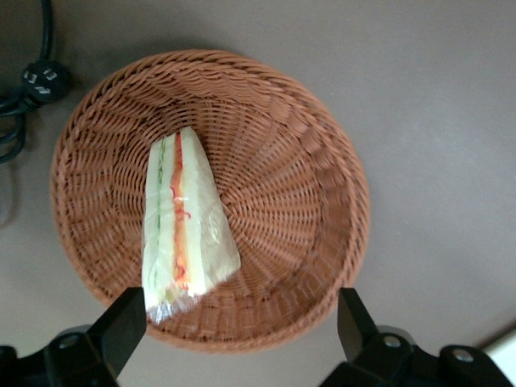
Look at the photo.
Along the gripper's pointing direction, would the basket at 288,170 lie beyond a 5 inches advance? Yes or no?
yes
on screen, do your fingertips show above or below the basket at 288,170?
below
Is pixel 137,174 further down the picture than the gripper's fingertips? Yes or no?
no
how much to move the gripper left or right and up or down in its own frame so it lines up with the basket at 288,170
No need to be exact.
0.03 metres to the right, 0.04 metres up
